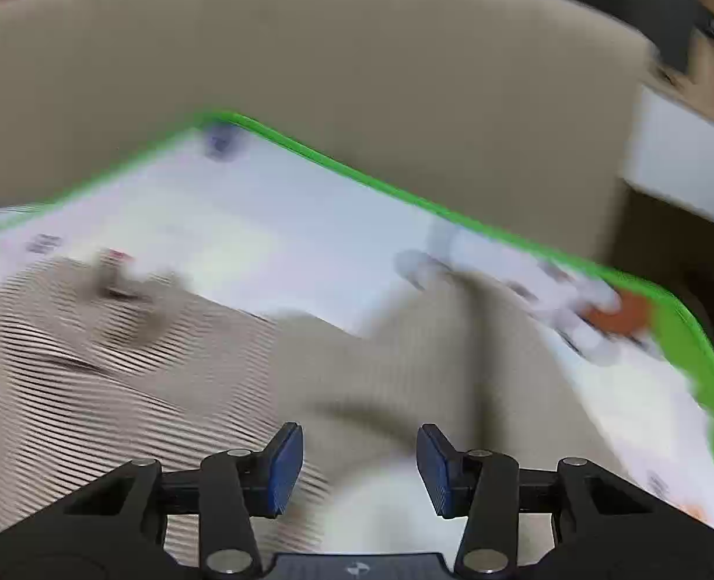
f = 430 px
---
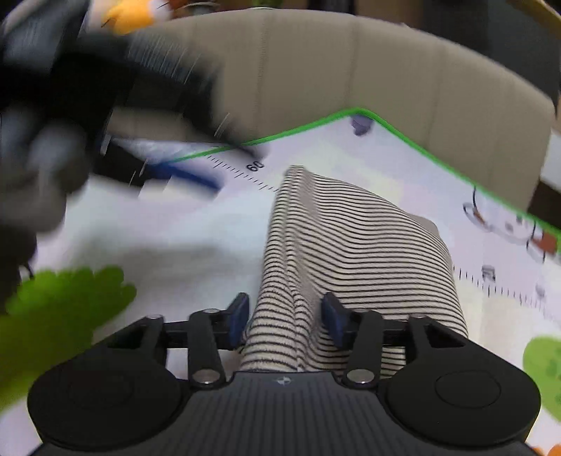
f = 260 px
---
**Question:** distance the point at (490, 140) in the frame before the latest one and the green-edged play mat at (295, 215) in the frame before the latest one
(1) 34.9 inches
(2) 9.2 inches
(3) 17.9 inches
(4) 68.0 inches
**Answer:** (2)

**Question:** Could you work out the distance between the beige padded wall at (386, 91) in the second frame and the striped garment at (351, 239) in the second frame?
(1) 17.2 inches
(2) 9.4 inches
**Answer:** (1)

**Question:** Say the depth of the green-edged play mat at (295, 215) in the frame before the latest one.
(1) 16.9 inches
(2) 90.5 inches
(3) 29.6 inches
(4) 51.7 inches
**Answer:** (1)

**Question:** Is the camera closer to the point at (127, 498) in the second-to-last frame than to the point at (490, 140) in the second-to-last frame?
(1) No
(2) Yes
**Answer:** (2)

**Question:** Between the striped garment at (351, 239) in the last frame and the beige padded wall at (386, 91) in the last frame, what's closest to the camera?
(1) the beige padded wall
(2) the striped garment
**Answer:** (2)

